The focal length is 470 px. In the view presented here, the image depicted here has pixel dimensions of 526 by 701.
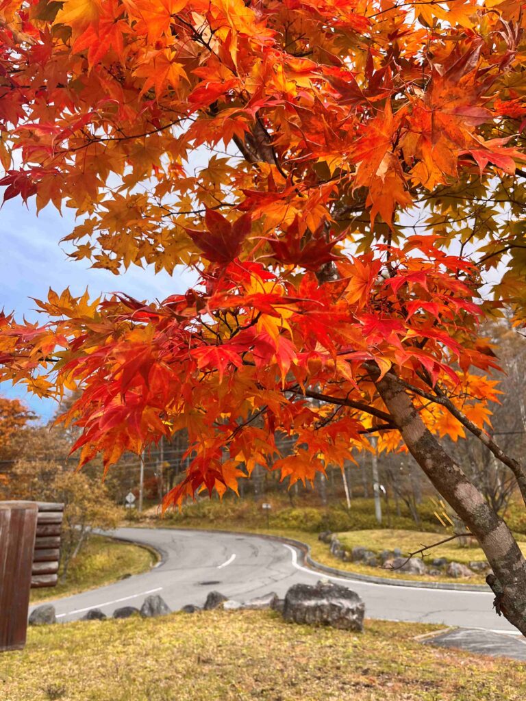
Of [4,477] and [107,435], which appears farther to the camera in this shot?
[4,477]

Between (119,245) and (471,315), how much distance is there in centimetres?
168

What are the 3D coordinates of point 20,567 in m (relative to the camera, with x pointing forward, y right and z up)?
(2.76, -1.41, -1.27)

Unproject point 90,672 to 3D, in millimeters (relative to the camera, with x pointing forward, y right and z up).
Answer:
(4355, -1582, -2960)

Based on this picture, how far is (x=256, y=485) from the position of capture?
27.4 metres

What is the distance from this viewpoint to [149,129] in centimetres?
177

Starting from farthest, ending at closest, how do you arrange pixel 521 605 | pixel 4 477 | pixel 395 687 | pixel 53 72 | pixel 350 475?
pixel 350 475
pixel 4 477
pixel 395 687
pixel 521 605
pixel 53 72

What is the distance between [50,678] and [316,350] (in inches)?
184

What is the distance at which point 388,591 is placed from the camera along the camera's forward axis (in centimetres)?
997

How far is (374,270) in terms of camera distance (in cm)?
136

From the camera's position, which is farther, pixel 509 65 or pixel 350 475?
pixel 350 475

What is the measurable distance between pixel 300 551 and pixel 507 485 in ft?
23.6

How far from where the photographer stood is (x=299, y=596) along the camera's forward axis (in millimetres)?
6219

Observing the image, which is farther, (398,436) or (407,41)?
(398,436)

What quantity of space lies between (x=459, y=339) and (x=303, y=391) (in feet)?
3.71

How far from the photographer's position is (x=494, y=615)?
774cm

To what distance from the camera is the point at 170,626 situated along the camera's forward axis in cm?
607

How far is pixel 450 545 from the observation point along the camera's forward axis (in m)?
13.8

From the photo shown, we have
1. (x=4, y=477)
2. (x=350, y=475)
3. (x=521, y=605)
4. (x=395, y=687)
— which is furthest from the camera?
(x=350, y=475)

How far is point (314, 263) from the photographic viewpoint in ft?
3.46

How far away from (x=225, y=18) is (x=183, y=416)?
1.13 m

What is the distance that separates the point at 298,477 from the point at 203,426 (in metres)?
0.70

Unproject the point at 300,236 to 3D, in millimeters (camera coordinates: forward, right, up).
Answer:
(1254, 99, 302)
